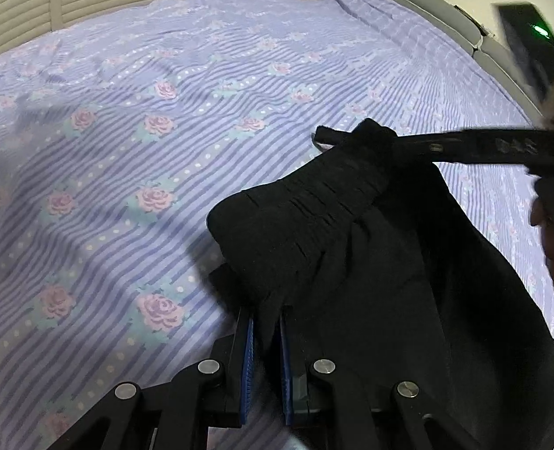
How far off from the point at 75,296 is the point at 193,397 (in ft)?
0.317

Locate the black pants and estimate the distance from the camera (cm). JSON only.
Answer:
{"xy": [380, 282], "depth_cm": 13.6}

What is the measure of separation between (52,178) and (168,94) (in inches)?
4.57

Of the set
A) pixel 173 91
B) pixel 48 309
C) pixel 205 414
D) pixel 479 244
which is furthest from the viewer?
pixel 173 91

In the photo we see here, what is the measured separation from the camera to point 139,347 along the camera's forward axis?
10.8cm

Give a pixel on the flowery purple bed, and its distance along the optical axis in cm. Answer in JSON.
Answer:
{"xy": [101, 194], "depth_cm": 13.8}

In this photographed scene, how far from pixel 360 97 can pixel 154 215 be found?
26.0 centimetres

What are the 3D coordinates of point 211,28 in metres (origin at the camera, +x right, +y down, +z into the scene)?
(-0.087, -0.277, 0.299)

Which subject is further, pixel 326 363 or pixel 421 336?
pixel 421 336

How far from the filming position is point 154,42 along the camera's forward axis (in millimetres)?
245

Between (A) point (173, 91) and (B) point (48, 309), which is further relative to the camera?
(A) point (173, 91)

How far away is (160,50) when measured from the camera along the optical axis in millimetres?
237

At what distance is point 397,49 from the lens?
22.96 inches

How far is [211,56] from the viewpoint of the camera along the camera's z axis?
0.247 metres

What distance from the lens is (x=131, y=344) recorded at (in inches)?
4.21

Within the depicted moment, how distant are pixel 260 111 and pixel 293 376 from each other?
197 millimetres

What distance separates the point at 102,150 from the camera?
151 mm

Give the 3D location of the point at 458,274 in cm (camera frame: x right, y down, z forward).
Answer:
(12.5, 3.1, 15.5)

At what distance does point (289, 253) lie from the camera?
11.6 centimetres
